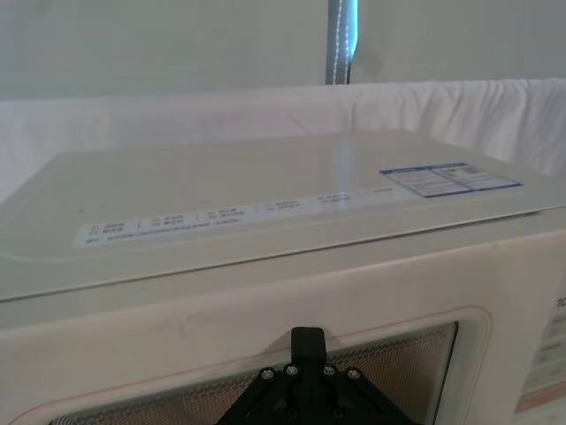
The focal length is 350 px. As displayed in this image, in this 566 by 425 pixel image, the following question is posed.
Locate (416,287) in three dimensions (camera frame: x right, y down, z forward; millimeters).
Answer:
(69, 39, 185)

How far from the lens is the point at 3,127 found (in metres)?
0.394

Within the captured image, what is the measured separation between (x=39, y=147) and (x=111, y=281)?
13.36 inches

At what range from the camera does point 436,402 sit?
24.3 centimetres

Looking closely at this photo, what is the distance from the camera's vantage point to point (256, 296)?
0.545ft

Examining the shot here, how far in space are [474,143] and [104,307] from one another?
653 millimetres

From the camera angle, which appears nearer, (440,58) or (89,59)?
(89,59)

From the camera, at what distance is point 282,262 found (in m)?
0.178

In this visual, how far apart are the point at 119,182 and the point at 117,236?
103mm

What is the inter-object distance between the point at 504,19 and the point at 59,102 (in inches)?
37.58

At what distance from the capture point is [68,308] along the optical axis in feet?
0.496

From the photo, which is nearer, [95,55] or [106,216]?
[106,216]

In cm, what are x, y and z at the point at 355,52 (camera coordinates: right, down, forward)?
(15.2, -34.6, 75.1)

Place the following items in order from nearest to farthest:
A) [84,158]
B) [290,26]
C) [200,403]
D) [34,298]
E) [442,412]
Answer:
[34,298] < [200,403] < [442,412] < [84,158] < [290,26]

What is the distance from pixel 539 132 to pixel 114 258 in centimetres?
77.0

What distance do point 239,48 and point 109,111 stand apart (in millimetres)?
335

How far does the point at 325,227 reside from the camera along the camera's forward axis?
20.3cm

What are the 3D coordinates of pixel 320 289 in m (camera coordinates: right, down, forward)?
(0.017, 0.037, 0.172)

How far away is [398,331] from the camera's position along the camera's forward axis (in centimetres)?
19.2

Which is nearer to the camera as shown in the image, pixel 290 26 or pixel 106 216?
pixel 106 216

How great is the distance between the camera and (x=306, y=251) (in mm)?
184

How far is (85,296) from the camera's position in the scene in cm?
16.0

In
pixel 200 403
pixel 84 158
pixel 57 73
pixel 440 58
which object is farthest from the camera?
pixel 440 58
